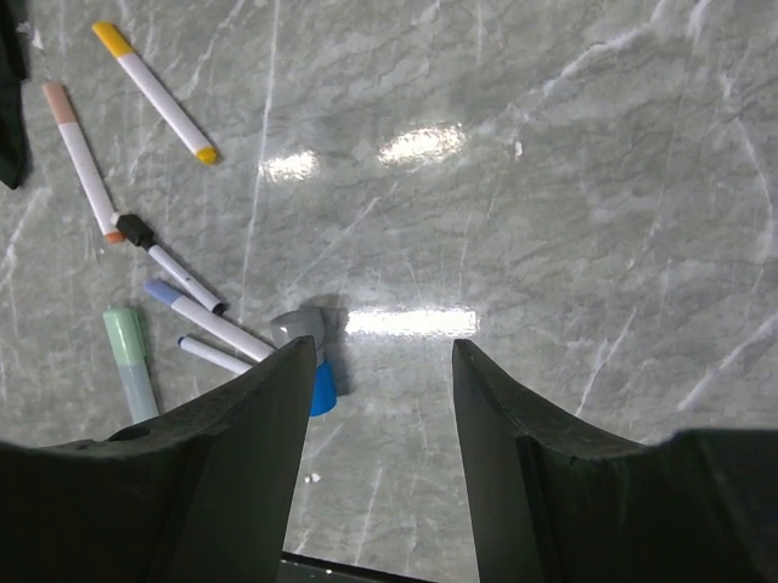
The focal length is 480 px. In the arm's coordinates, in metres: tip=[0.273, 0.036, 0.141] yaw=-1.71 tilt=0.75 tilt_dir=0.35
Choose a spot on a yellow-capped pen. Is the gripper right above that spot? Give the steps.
Yellow-capped pen: pixel (198, 145)
Where the gripper would land: (485, 272)
Gap right in the picture ≈ -0.186 m
Gap up in the picture ≈ 0.073 m
Picture right, in the arm's axes = (cos(yaw), sin(yaw)) = (cos(-1.71), sin(-1.71)) = (-0.139, -0.990)
Picture up, in the arm's axes = (-sin(yaw), cos(yaw)) = (0.990, -0.139)
Move = gap right · picture right + gap up · picture up = -0.186 · (-0.139, -0.990) + 0.073 · (0.990, -0.139) = (0.098, 0.174) m
Target = tip + move = (0.273, 0.036) + (0.098, 0.174) = (0.371, 0.210) m
Length of the move = √(0.098² + 0.174²) = 0.200 m
Lined up (within 0.02 m)? 0.200 ≥ 0.02, so no
